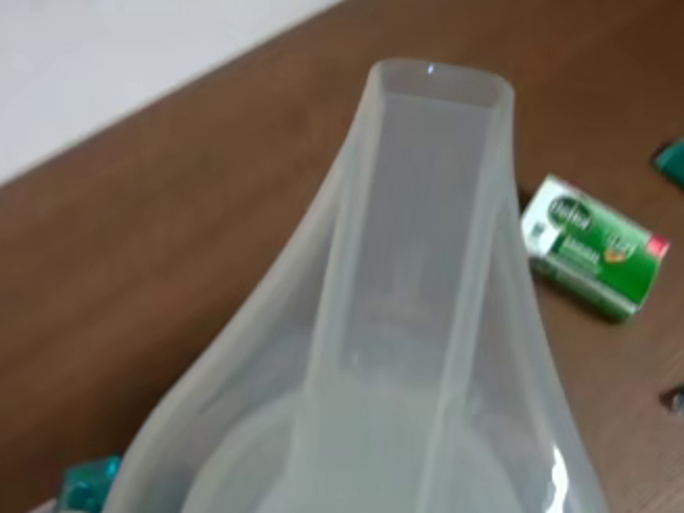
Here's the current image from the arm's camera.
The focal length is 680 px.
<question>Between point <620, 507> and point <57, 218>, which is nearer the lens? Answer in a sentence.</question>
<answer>Pretty sure it's point <620, 507>.</answer>
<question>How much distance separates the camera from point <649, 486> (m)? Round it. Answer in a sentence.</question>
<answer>I'd say 0.38 m.</answer>
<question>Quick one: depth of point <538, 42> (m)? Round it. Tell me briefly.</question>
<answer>Maybe 0.53 m.</answer>
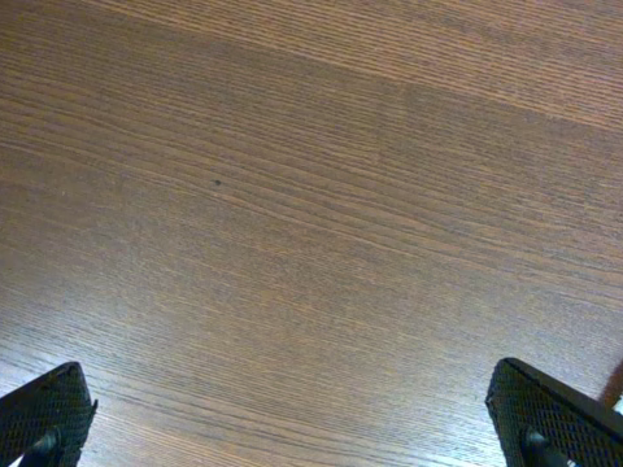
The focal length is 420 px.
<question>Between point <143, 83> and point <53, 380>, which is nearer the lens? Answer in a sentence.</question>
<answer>Pretty sure it's point <53, 380>.</answer>
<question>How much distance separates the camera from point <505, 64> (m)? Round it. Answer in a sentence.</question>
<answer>I'd say 0.26 m.</answer>
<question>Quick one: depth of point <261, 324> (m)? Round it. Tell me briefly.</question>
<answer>Maybe 0.29 m.</answer>
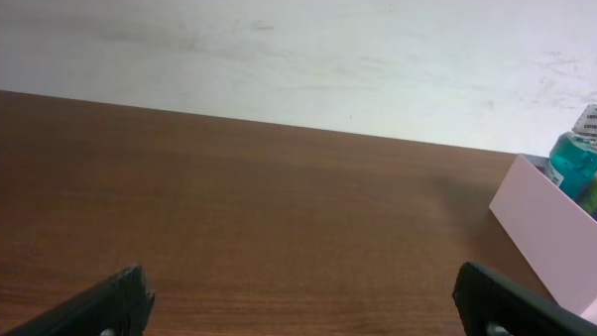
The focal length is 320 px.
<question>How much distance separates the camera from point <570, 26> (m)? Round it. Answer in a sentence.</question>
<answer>I'd say 0.55 m.</answer>
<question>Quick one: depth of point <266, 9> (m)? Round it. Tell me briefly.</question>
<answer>Maybe 0.53 m.</answer>
